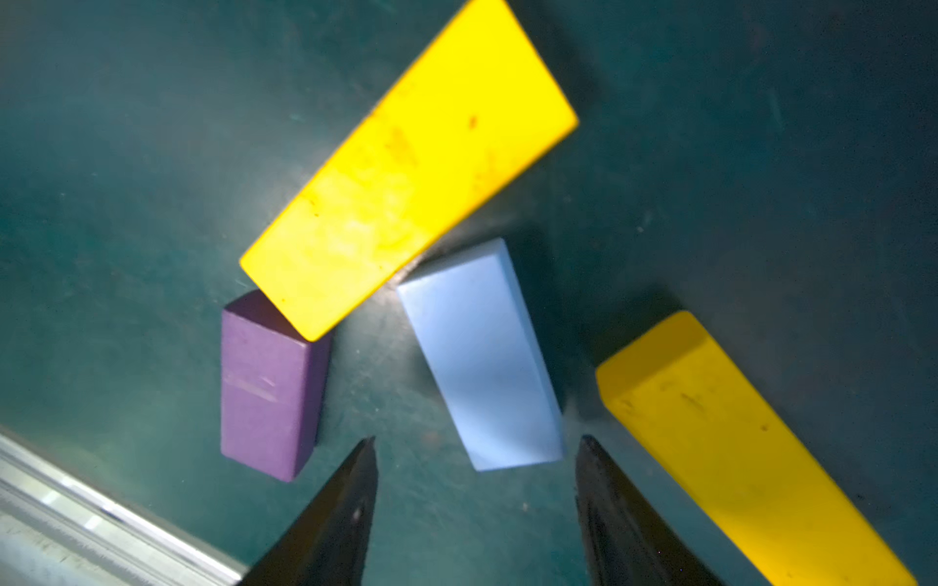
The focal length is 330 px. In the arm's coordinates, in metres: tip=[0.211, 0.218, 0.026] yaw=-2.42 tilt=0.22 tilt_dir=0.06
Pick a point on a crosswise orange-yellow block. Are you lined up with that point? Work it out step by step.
Crosswise orange-yellow block: at (477, 111)
Where the gripper would land: (471, 460)
Offset right in the picture ≈ 0.000 m
Offset up in the picture ≈ 0.088 m
Picture right, in the arm's axes = (cos(yaw), sin(yaw)) = (cos(-2.42), sin(-2.42)) = (-0.751, -0.661)
Picture up, in the arm's axes = (-sin(yaw), cos(yaw)) = (0.661, -0.751)
Move = offset right × picture right + offset up × picture up = 0.000 × (-0.751, -0.661) + 0.088 × (0.661, -0.751) = (0.058, -0.066) m
Target = tip + move = (0.211, 0.218) + (0.058, -0.066) = (0.269, 0.152) m
Length of the move = √(0.058² + (-0.066)²) = 0.088 m
Lined up (within 0.02 m)? 0.088 ≥ 0.02, so no
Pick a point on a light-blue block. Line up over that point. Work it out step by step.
Light-blue block: at (460, 296)
Where the gripper would land: (471, 460)
Offset right in the picture ≈ -0.004 m
Offset up in the picture ≈ 0.049 m
Picture right, in the arm's axes = (cos(yaw), sin(yaw)) = (cos(-2.42), sin(-2.42)) = (-0.751, -0.661)
Picture up, in the arm's axes = (-sin(yaw), cos(yaw)) = (0.661, -0.751)
Move = offset right × picture right + offset up × picture up = -0.004 × (-0.751, -0.661) + 0.049 × (0.661, -0.751) = (0.035, -0.034) m
Target = tip + move = (0.211, 0.218) + (0.035, -0.034) = (0.246, 0.184) m
Length of the move = √(0.035² + (-0.034)²) = 0.049 m
Lined up before moving (within 0.02 m)? 0.049 ≥ 0.02, so no
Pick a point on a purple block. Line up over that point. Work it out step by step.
Purple block: at (275, 367)
Where the gripper would land: (471, 460)
Offset right in the picture ≈ -0.062 m
Offset up in the picture ≈ 0.022 m
Picture right, in the arm's axes = (cos(yaw), sin(yaw)) = (cos(-2.42), sin(-2.42)) = (-0.751, -0.661)
Picture up, in the arm's axes = (-sin(yaw), cos(yaw)) = (0.661, -0.751)
Move = offset right × picture right + offset up × picture up = -0.062 × (-0.751, -0.661) + 0.022 × (0.661, -0.751) = (0.061, 0.024) m
Target = tip + move = (0.211, 0.218) + (0.061, 0.024) = (0.272, 0.242) m
Length of the move = √(0.061² + 0.024²) = 0.066 m
Lined up before moving (within 0.02 m)? 0.066 ≥ 0.02, so no
